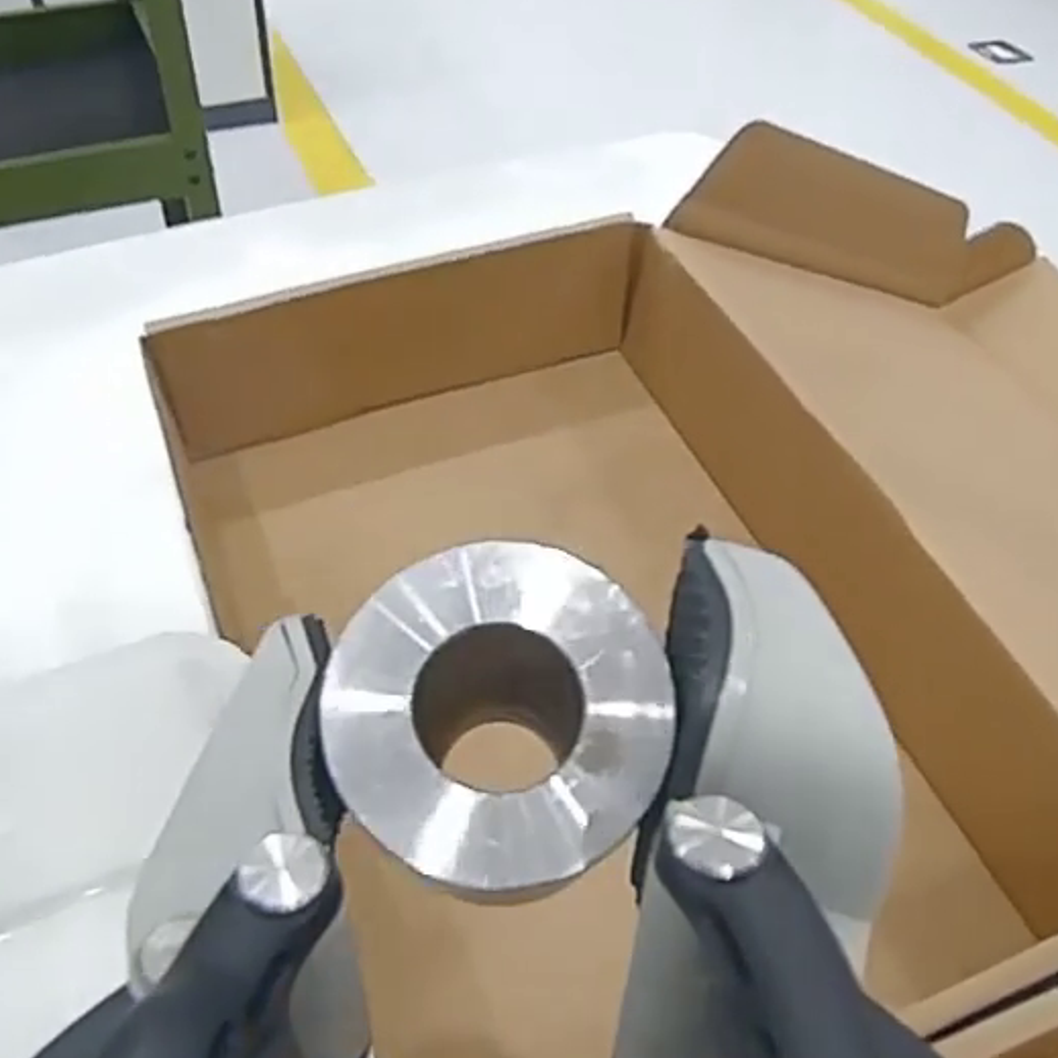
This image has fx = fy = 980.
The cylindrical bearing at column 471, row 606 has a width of 40 millimetres.
